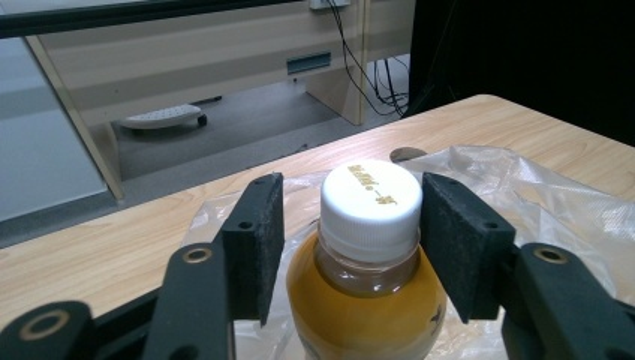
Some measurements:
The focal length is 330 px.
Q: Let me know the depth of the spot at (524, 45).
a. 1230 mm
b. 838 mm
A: a
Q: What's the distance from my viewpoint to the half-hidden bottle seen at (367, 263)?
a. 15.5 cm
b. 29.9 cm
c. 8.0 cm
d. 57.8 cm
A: c
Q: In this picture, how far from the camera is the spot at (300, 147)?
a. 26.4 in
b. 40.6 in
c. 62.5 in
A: c
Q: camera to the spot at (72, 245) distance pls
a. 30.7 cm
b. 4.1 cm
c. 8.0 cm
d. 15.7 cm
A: a
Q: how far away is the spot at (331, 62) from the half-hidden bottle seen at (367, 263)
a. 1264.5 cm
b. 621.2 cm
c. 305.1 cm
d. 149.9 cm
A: d
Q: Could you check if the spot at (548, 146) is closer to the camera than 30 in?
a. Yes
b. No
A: a
